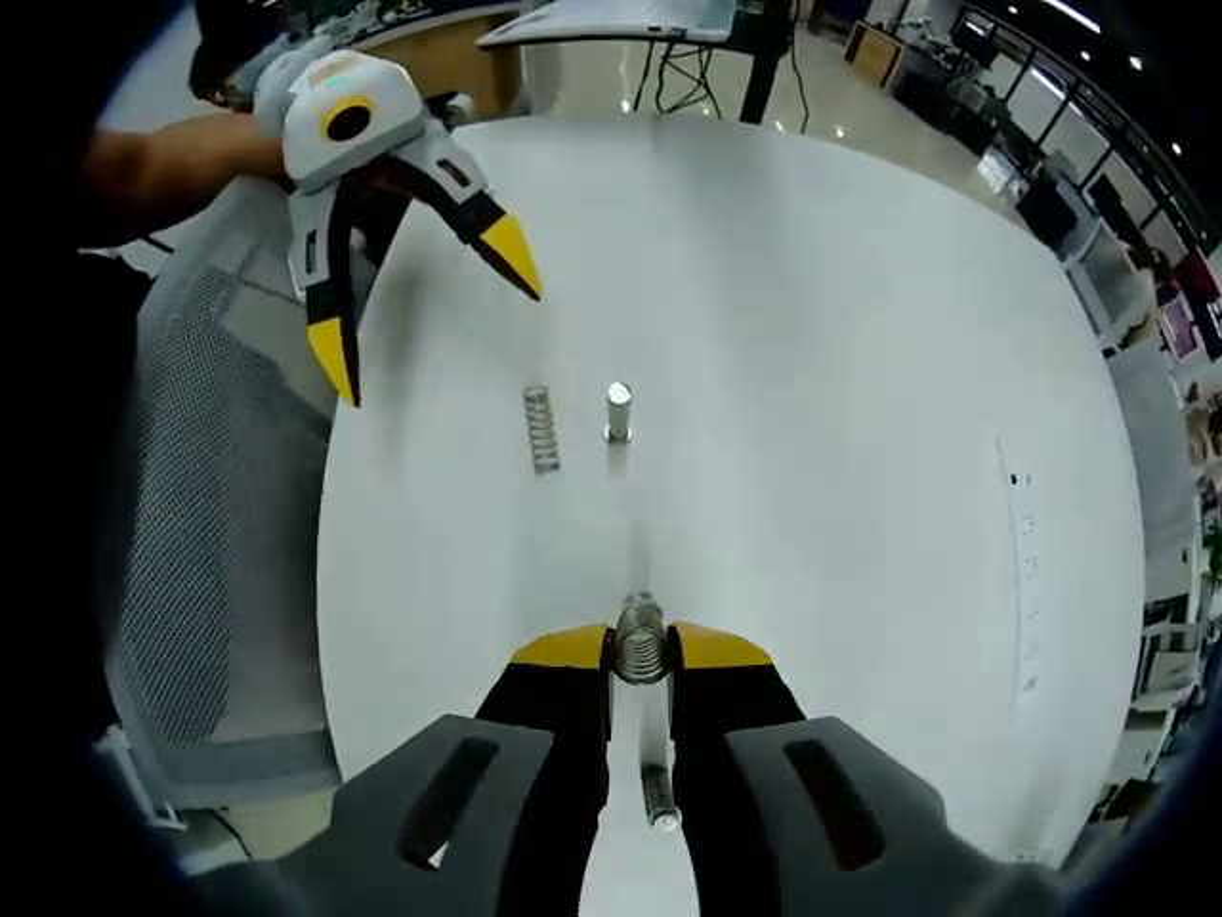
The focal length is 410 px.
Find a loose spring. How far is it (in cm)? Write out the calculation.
Location: (539, 426)
Endpoints: (534, 386), (548, 473)
Span in the image = √((548 − 534)² + (473 − 386)²) = 88 px
True span ≈ 5.6 cm
Depth = focal length × true span / span in the image = 410 × 5.6 / 88 = 26.1 cm
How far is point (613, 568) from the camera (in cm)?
22.2
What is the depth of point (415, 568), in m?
0.21
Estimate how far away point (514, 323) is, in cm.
27.1
